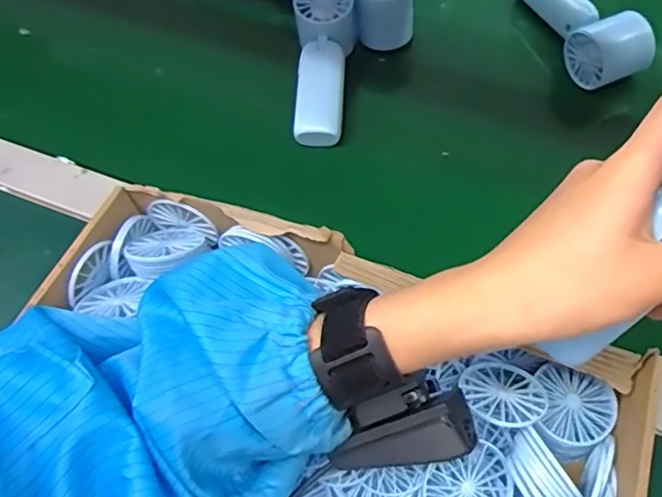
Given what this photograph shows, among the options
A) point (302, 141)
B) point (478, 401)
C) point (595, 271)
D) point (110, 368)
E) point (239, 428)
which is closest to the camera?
point (595, 271)

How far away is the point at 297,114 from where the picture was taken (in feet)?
1.639

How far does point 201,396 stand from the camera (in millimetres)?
262

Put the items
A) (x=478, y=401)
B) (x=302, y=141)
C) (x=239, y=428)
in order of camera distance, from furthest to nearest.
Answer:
(x=302, y=141)
(x=478, y=401)
(x=239, y=428)

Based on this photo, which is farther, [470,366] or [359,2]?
[359,2]

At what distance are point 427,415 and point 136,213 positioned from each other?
0.239 meters

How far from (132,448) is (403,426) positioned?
119 millimetres

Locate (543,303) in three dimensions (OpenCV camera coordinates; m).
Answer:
(0.088, 0.022, 0.239)

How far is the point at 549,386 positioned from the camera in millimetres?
353

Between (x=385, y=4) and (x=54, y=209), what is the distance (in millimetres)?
327

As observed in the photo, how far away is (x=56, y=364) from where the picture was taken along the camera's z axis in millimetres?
272

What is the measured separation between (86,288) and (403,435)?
0.225 m

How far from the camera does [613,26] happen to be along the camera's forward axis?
19.14 inches

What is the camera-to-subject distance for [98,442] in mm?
260

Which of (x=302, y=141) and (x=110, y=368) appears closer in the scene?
(x=110, y=368)

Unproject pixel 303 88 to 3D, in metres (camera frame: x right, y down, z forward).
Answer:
(-0.023, -0.139, 0.513)

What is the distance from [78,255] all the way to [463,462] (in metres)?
0.255

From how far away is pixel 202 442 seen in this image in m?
0.263

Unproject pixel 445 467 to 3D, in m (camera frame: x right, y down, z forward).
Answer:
(0.063, 0.118, 0.324)

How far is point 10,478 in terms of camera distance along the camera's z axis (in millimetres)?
251

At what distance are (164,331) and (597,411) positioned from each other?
0.815 ft

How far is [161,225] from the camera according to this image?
41.8 centimetres
